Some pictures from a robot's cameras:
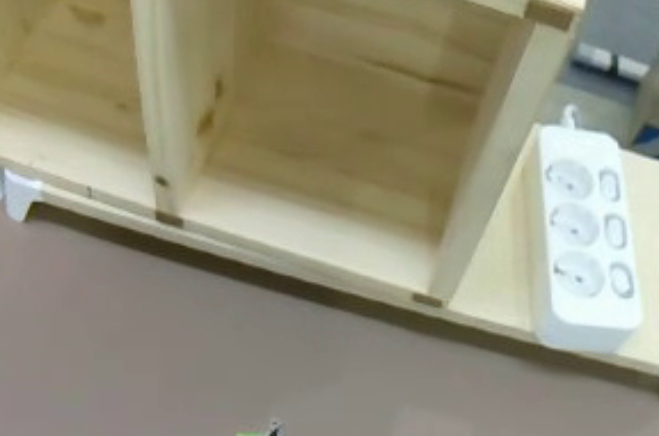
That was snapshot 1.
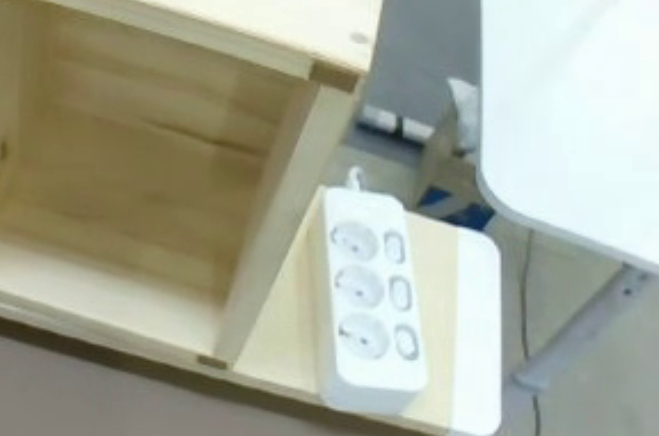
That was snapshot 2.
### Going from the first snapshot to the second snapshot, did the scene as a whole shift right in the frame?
no

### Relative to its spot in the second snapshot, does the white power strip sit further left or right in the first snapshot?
right

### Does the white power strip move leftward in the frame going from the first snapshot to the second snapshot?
yes

